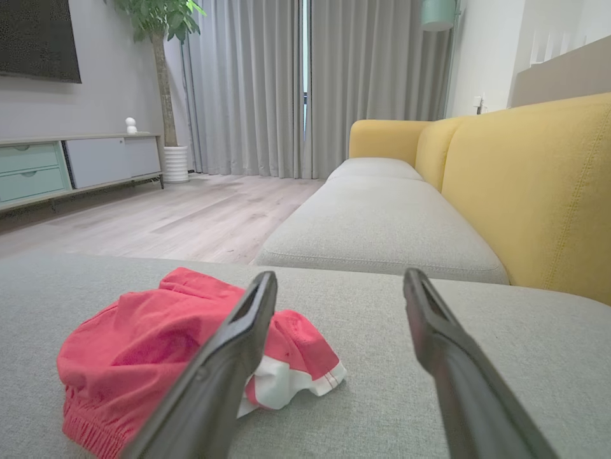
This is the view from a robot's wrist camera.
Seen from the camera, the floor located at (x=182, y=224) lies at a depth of 2.0 m.
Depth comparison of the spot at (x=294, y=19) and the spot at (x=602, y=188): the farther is the spot at (x=294, y=19).
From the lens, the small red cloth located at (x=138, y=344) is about 0.2 m away.
